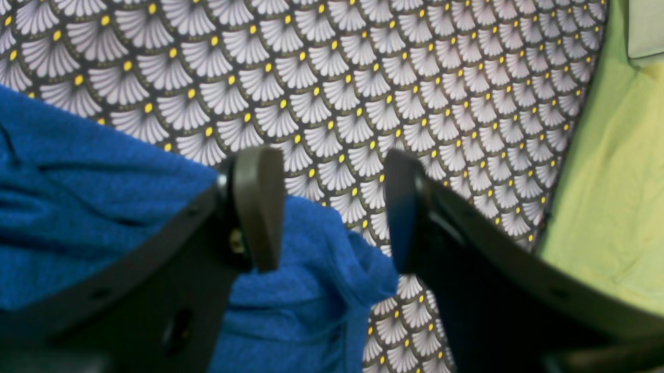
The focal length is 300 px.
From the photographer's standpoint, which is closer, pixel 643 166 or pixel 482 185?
pixel 482 185

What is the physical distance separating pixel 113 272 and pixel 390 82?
231 millimetres

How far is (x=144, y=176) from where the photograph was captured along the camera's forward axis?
18.7cm

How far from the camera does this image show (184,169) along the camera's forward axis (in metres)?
0.193

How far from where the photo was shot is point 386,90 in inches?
9.62

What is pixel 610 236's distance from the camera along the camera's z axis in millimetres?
330

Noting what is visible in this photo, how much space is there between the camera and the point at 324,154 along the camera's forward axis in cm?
22.9

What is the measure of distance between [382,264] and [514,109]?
20.5cm

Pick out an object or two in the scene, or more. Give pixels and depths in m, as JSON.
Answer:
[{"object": "T-shirt", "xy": [310, 277], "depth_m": 0.216}, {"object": "pale green cloth", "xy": [616, 184], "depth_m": 0.330}]

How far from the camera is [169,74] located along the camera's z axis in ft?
0.637

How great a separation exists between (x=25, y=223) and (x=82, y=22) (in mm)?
122

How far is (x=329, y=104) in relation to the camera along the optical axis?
23.0cm

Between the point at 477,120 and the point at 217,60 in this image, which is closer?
the point at 217,60

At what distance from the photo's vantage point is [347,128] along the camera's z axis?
0.769 feet

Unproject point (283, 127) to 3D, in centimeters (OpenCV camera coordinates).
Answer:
(-3.5, -4.3, 21.9)

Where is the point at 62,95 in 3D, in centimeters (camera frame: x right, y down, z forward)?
(-15.9, -5.4, 17.6)

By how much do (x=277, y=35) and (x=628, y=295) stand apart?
478 mm
